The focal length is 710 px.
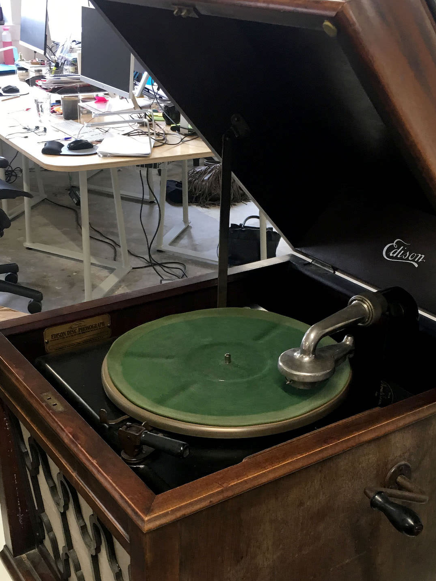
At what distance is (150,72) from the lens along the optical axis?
97cm

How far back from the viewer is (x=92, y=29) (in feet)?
12.1

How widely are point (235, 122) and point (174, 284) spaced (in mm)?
245

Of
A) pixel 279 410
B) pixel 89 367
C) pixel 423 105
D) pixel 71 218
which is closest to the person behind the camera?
pixel 423 105

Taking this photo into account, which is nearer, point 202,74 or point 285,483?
point 285,483

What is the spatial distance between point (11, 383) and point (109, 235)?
3.55 metres

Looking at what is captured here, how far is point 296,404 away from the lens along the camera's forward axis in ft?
2.41

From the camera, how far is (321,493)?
65cm

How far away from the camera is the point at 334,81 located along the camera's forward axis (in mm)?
800

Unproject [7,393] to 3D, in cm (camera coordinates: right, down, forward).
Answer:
(-25, 12, 84)

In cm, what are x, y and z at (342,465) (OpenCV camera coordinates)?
(12, 16, 65)

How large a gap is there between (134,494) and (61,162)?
2.49 meters

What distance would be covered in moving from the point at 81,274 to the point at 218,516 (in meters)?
3.26

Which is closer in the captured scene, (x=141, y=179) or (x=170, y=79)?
(x=170, y=79)

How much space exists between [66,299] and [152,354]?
270 cm

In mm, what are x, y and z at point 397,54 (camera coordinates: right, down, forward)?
(134, -175, 540)

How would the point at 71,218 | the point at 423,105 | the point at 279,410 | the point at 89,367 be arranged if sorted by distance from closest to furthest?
the point at 423,105
the point at 279,410
the point at 89,367
the point at 71,218

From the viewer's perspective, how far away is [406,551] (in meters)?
0.77

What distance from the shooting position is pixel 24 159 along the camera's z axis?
14.2ft

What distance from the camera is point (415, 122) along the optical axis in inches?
22.1

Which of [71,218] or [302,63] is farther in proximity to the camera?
[71,218]

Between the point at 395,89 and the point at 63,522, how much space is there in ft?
1.99

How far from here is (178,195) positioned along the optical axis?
488cm
